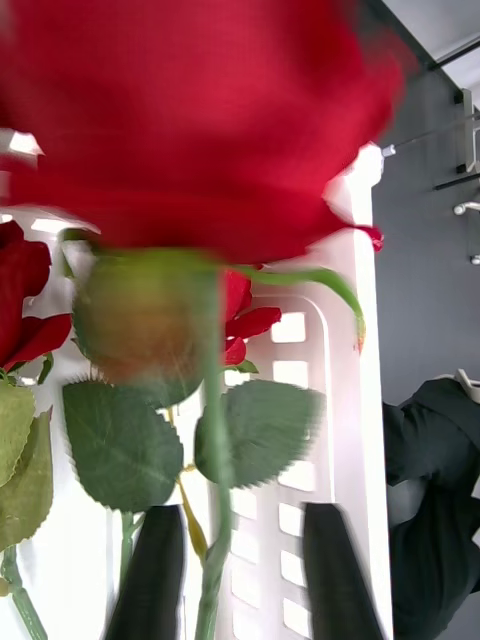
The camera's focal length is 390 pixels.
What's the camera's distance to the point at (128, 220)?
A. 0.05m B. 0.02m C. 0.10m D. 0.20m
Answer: C.
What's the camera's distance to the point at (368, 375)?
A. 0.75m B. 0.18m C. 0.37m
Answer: B.
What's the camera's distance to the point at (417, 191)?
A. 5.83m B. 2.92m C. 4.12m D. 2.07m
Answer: D.
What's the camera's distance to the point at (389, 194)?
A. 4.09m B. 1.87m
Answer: B.
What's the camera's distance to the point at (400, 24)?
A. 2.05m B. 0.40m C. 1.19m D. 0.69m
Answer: A.
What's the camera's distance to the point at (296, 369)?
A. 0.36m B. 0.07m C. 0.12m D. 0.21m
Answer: D.
